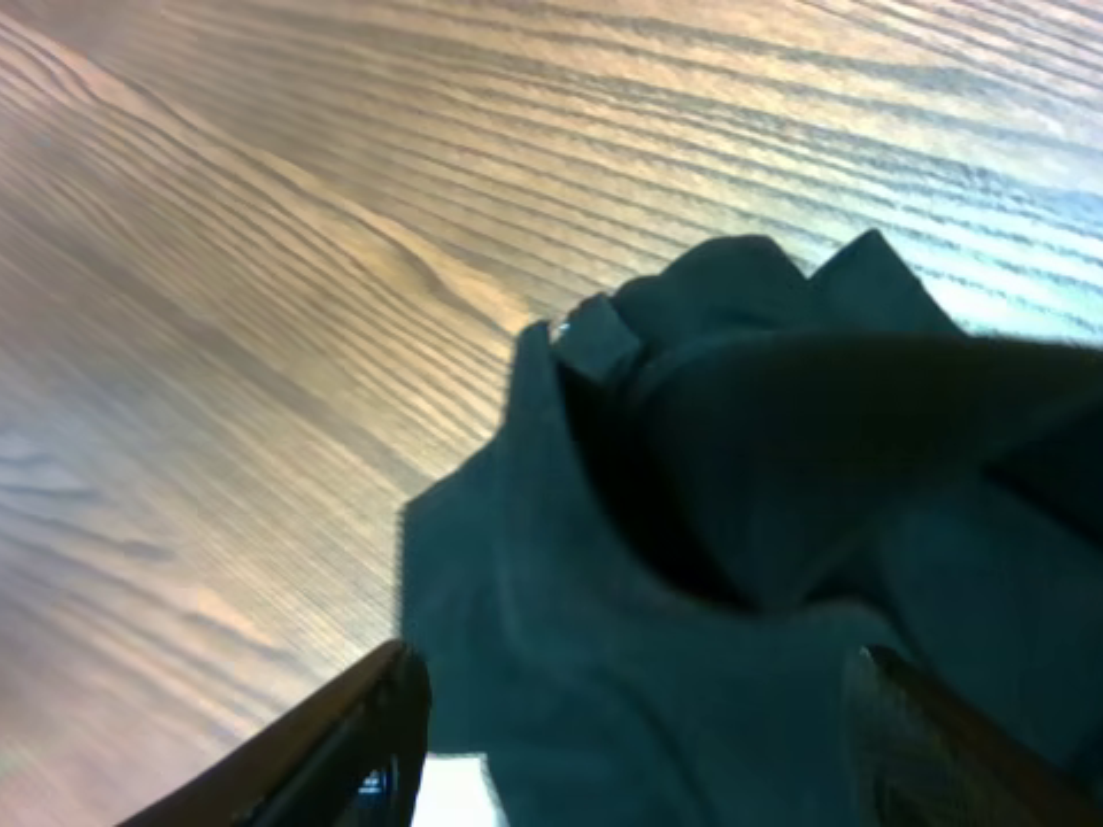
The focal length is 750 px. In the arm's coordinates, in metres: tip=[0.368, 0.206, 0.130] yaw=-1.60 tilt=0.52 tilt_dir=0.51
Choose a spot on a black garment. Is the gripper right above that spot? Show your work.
Black garment: at (1076, 586)
Where the gripper would land: (761, 527)
Gap right in the image: about 0.079 m
Gap up in the image: about -0.006 m
Image right, in the arm's axes = (cos(yaw), sin(yaw)) = (cos(-1.60), sin(-1.60)) = (-0.029, -1.000)
Image up, in the arm's axes = (-sin(yaw), cos(yaw)) = (1.000, -0.029)
Move = gap right * image right + gap up * image up = 0.079 * (-0.029, -1.000) + (-0.006) * (1.000, -0.029) = (-0.008, -0.079) m
New position = tip + move = (0.368, 0.206) + (-0.008, -0.079) = (0.360, 0.127) m
Distance to move = sqrt((-0.008)^2 + (-0.079)^2) = 0.079 m
Lined up (within 0.02 m)? 0.079 >= 0.02, so no
